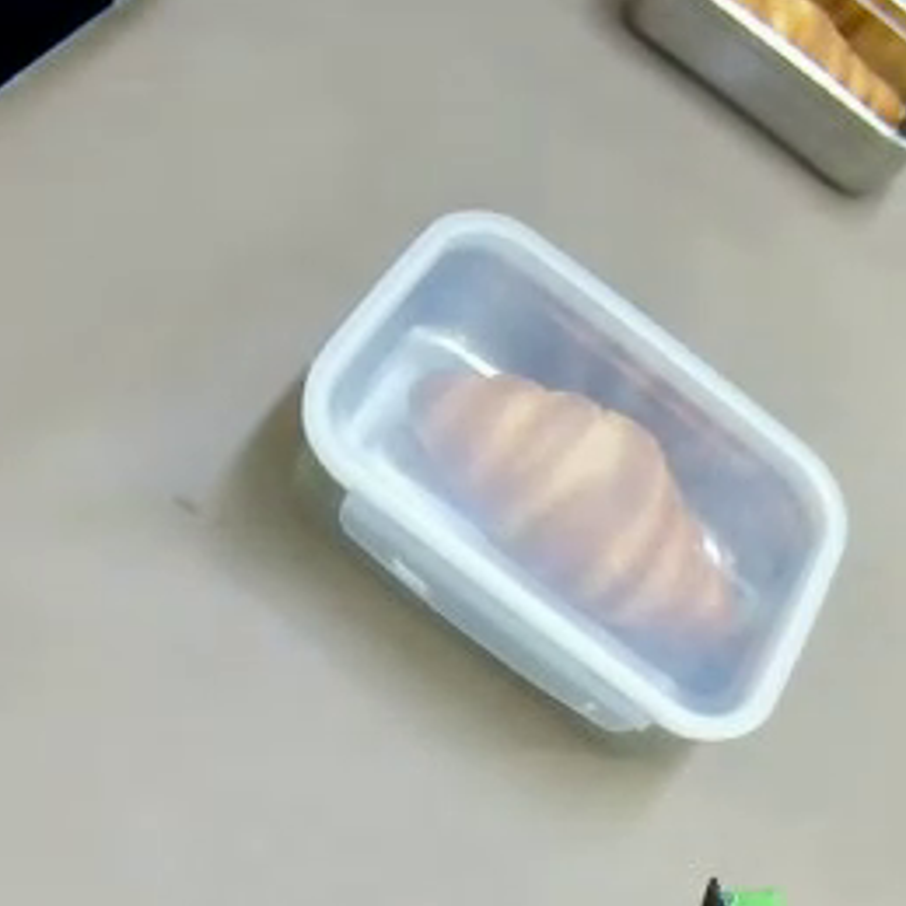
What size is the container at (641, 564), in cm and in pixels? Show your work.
Actual size ≈ 19.2 cm
Opposite edges: (355, 314), (793, 667)
Size in pixels = √((793 − 355)² + (667 − 314)²) = 563 px
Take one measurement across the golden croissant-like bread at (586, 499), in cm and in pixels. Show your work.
Actual size ≈ 13.3 cm
Opposite edges: (463, 375), (720, 633)
Size in pixels = √((720 − 463)² + (633 − 375)²) = 364 px
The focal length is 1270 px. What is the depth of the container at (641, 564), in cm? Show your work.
Depth = focal length × actual size / size in pixels = 1270 × 19.2 / 563 = 43.3 cm
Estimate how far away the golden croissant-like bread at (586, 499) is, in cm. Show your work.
Depth = focal length × actual size / size in pixels = 1270 × 13.3 / 364 = 46.4 cm
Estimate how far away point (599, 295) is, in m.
0.448
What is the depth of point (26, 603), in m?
0.408
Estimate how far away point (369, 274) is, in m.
0.497
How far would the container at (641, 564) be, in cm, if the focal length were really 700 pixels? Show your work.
Depth = focal length × actual size / size in pixels = 700 × 19.2 / 563 = 23.9 cm
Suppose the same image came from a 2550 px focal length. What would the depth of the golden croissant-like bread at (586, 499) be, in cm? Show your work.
Depth = focal length × actual size / size in pixels = 2550 × 13.3 / 364 = 93.2 cm
